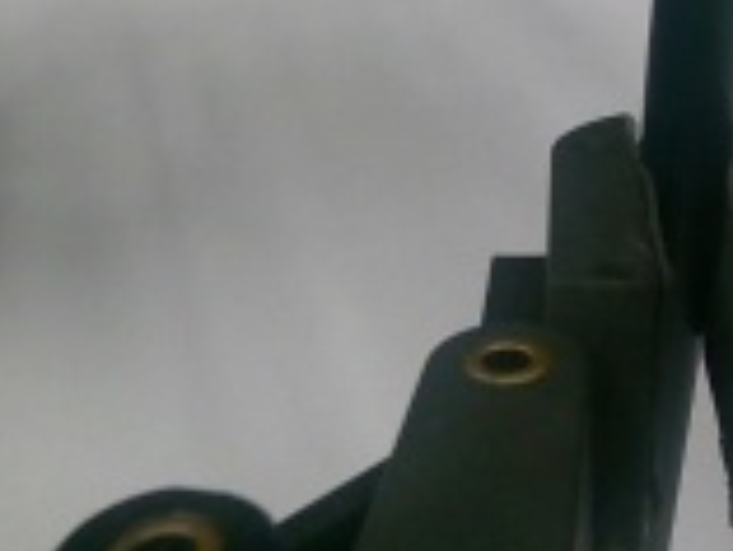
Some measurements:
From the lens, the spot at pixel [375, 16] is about 0.338 m away.
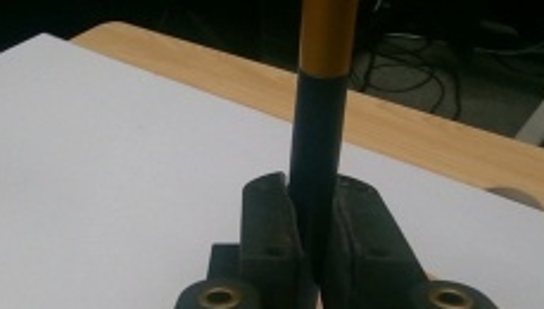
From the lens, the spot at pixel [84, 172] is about 0.412 m away.
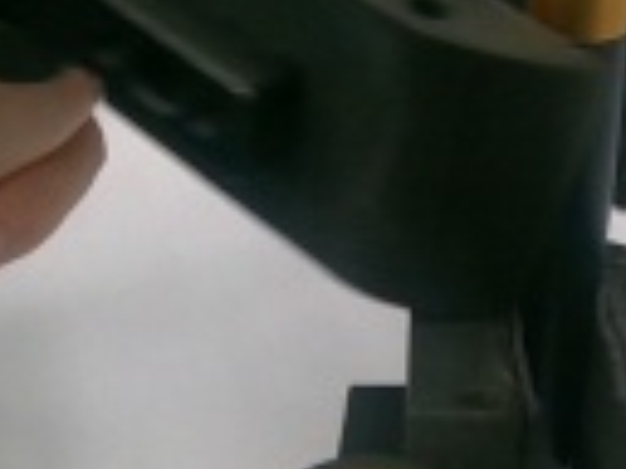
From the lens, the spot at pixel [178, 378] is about 0.273 m away.
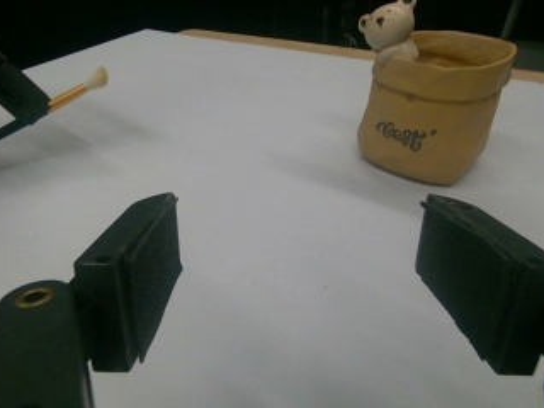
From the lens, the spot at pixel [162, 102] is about 0.389 m away.
